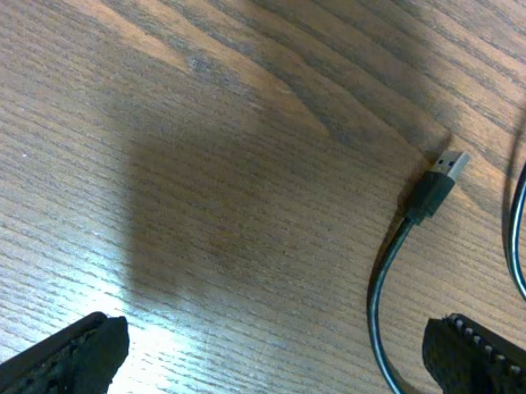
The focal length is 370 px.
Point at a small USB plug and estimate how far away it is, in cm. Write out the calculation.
Location: (436, 183)
Opposite edges: (410, 219), (458, 152)
Apparent size = sqrt((458 - 410)**2 + (219 - 152)**2) = 82 px
Physical size ~ 3.6 cm
Distance = focal length * physical size / apparent size = 370 * 3.6 / 82 = 16.2 cm
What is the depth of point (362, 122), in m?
0.155
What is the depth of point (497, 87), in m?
0.165
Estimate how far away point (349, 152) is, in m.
0.155
